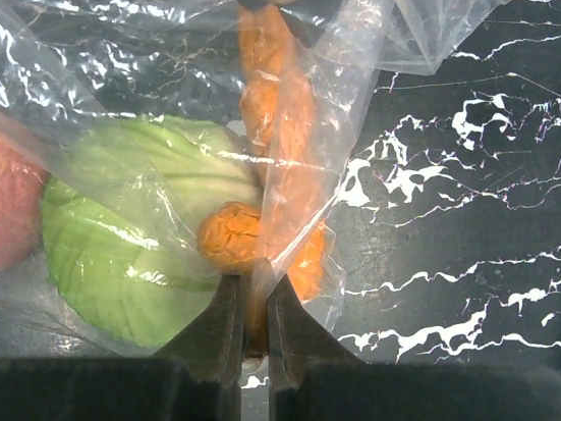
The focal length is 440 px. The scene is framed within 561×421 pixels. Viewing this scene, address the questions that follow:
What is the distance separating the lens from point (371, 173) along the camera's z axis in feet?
0.860

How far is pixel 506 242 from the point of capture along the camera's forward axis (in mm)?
287

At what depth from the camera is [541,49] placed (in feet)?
0.945

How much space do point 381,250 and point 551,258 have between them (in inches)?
4.84

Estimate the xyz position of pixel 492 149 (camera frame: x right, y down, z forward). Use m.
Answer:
(0.132, -0.038, 0.282)

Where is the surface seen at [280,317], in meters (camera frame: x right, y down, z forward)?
(0.000, 0.025, 0.101)

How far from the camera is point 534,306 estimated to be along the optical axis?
294 mm

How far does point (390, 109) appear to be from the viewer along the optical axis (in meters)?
0.264

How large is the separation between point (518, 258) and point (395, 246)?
8.8 centimetres

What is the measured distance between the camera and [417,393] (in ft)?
0.107

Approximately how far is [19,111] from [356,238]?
0.182 metres

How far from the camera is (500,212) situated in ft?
0.934

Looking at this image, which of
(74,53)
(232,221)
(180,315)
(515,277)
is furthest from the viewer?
(515,277)

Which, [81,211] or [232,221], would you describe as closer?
[232,221]

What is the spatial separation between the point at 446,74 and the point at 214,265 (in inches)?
8.10

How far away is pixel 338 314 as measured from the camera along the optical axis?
0.258m

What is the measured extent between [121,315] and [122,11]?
0.151m

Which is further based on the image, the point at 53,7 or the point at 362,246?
the point at 362,246

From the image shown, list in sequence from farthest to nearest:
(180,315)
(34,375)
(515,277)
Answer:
(515,277), (180,315), (34,375)

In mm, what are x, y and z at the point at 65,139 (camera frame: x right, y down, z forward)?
(-80, -27, 162)

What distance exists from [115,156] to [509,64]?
0.250 meters

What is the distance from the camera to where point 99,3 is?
216mm

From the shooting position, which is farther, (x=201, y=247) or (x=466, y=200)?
(x=466, y=200)
